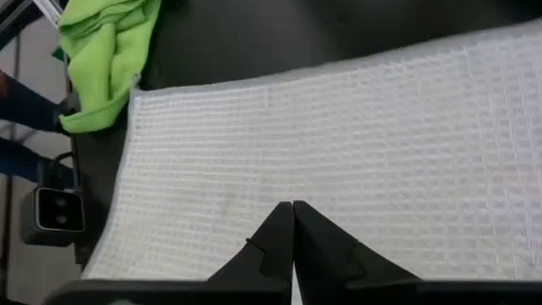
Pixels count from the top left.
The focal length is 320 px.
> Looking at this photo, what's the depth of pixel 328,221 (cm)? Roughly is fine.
9 cm.
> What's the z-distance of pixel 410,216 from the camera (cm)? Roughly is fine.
19 cm.
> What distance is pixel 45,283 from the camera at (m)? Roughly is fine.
1.49 m.
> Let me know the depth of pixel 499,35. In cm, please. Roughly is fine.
20 cm.
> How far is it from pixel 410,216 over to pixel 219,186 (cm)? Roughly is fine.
14 cm.
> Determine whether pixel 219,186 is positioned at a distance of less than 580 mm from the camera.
Yep.
